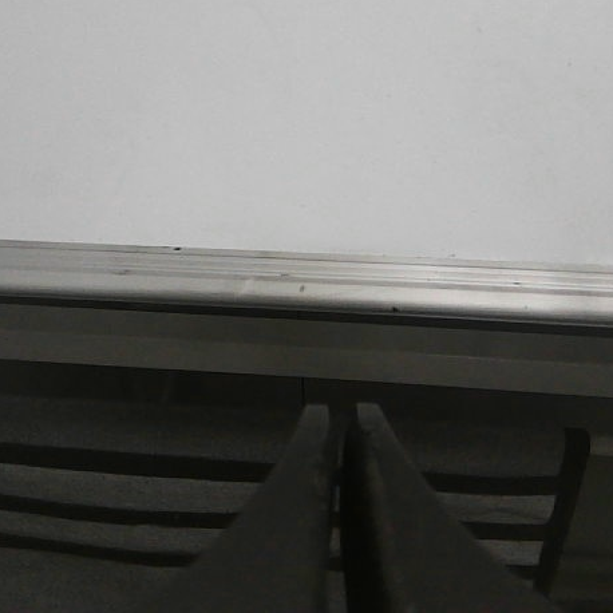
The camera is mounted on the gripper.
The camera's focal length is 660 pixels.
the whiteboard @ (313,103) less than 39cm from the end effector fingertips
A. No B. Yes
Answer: B.
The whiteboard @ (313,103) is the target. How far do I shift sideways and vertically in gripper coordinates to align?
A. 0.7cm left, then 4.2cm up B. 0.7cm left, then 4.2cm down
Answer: A.
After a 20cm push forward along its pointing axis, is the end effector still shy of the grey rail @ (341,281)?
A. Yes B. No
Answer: B.
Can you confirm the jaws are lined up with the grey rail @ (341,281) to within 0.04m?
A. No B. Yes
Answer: B.
